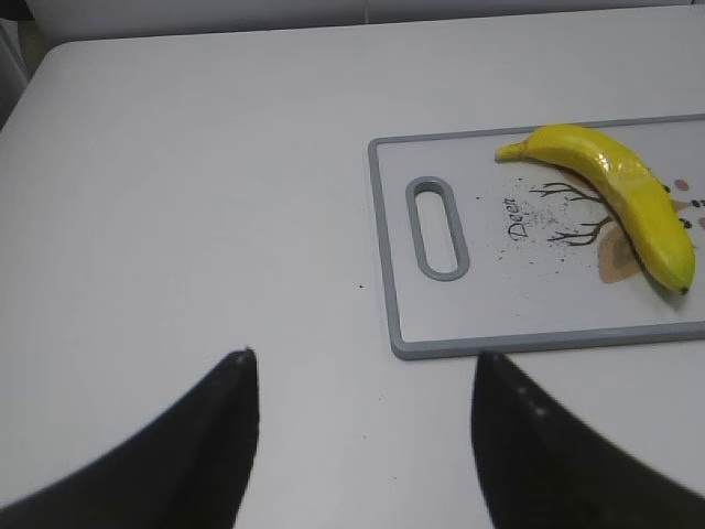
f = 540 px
Operator question: is the board seen at (387, 277) on the right of the gripper?
=> yes
Robot self-check: advance 40 cm in gripper direction; still short of the board seen at (387, 277)?
=> no
